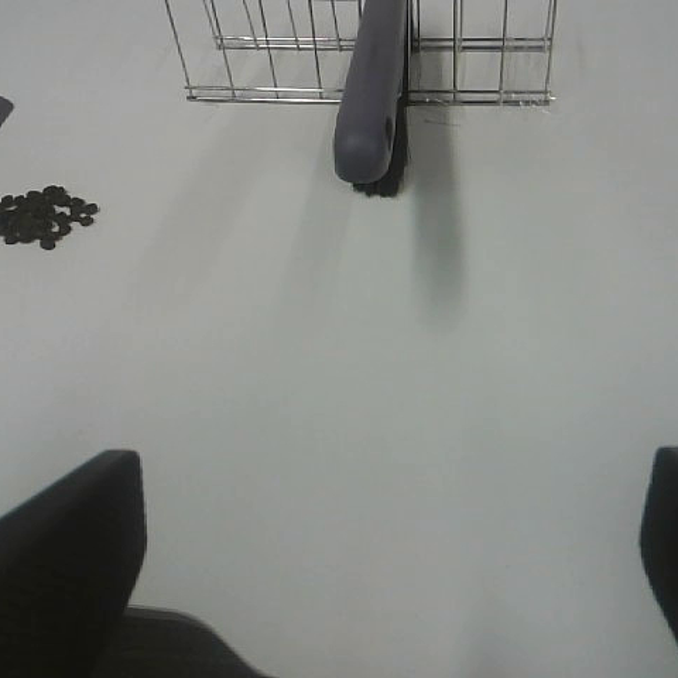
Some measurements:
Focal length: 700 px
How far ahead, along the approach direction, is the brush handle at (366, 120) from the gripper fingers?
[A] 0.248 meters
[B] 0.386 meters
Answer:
[A] 0.248 meters
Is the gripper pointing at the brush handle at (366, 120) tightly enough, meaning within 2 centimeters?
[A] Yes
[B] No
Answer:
[B] No
